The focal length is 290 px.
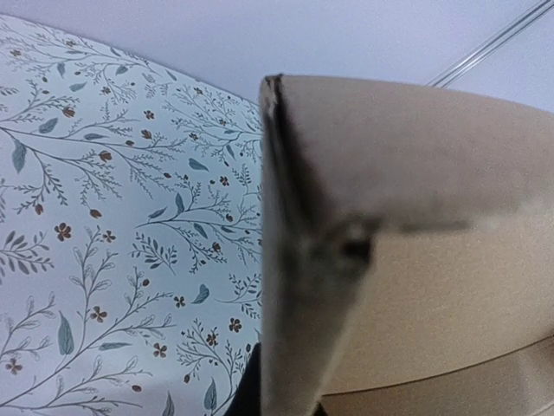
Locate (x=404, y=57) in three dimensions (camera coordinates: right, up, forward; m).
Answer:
(0.316, 0.354, 0.610)

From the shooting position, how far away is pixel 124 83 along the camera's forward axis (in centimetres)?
36.2

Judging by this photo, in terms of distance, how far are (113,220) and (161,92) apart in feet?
0.79

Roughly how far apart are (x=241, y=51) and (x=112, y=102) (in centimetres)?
26.2

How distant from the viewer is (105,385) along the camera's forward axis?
176 millimetres

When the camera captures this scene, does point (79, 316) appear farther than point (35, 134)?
No

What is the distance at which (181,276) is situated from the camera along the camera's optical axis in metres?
0.28

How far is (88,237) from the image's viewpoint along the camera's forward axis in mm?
233

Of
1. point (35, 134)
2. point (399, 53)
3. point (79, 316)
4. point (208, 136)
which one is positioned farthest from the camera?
point (399, 53)

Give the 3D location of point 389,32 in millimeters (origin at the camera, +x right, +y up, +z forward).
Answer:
(250, 369, 532)

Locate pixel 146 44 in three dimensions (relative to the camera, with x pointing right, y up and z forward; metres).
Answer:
(-0.210, 0.261, 0.407)

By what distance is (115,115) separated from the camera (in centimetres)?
32.4

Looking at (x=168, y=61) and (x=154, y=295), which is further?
(x=168, y=61)

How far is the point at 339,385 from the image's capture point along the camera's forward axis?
146 mm

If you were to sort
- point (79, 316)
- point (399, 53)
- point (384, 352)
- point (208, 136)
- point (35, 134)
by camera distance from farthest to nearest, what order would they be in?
1. point (399, 53)
2. point (208, 136)
3. point (35, 134)
4. point (79, 316)
5. point (384, 352)

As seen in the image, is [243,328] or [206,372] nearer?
[206,372]

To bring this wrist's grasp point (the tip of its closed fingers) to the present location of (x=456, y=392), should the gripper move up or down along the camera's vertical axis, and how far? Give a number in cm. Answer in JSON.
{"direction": "down", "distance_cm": 8.0}

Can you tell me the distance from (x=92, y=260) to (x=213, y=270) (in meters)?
0.13

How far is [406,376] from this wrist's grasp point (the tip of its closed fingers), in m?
0.11

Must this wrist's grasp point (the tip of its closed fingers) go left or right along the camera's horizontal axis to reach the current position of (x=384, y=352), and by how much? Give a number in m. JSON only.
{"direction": "right", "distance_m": 0.055}

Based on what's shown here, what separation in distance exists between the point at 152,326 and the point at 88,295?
64 mm

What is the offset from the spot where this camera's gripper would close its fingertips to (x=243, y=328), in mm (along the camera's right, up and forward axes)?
(-34, -84, 211)

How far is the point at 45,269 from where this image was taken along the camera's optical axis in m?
0.19

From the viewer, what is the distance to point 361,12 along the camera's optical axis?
1.543 feet

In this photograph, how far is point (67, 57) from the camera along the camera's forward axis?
30.3 centimetres

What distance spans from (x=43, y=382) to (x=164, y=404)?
102 mm

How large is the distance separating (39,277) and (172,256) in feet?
0.45
